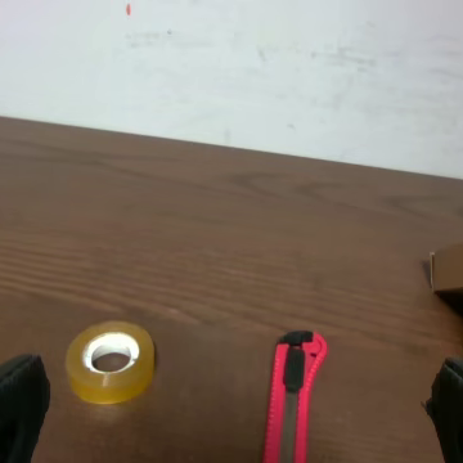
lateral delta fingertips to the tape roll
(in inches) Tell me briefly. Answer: Maybe 3.4 inches to the left.
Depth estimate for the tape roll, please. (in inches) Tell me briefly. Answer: Approximately 11.4 inches.
